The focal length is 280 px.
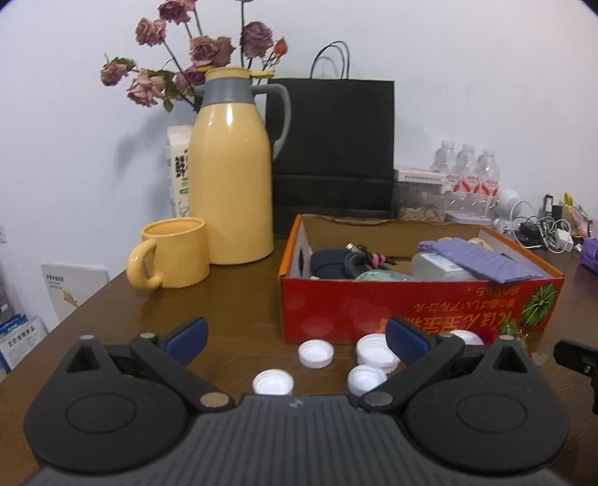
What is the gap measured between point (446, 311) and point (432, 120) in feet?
1.75

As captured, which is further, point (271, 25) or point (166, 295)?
point (271, 25)

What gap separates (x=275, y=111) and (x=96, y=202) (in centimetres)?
61.0

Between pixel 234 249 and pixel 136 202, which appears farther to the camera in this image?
pixel 136 202

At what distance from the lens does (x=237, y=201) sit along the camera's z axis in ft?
1.31

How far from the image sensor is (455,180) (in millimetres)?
559

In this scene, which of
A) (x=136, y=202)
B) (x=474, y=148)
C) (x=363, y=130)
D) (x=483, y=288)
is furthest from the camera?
(x=136, y=202)

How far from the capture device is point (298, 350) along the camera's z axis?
0.798 ft

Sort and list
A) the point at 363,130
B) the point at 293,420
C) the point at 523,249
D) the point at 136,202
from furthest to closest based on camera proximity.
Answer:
the point at 136,202, the point at 363,130, the point at 523,249, the point at 293,420

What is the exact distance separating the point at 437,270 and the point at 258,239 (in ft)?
0.90

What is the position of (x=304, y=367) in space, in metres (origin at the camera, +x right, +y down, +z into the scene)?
(0.006, 0.100, 0.222)

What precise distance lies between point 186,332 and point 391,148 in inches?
19.46

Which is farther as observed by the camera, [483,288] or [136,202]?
[136,202]

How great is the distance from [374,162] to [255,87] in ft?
0.85

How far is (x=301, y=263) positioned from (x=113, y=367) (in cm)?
27.9

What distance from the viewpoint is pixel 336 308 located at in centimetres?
23.1

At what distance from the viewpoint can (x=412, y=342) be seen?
0.358 feet

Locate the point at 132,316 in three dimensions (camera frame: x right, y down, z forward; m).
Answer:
(-0.194, 0.079, 0.282)

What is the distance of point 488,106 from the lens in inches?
20.87

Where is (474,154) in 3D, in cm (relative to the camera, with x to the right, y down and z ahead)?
(43.1, -23.0, 55.3)

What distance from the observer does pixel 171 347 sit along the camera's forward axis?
0.10 m

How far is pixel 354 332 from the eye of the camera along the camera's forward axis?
240 mm

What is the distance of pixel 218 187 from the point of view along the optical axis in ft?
1.27
